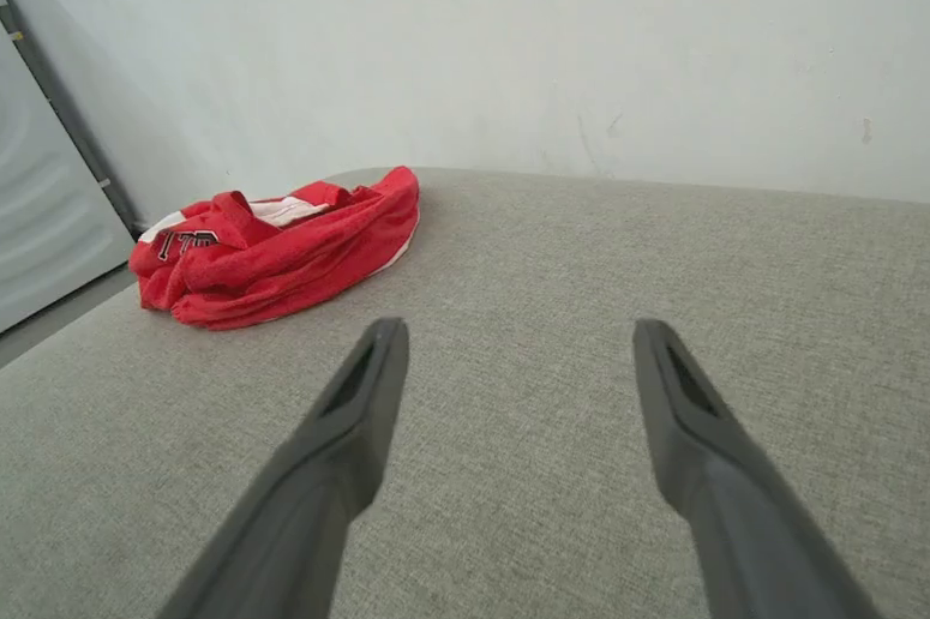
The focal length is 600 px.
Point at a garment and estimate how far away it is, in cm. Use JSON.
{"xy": [241, 260], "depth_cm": 34.0}
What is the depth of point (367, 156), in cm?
87.4
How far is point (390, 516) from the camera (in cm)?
21.8
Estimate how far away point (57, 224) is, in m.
1.502
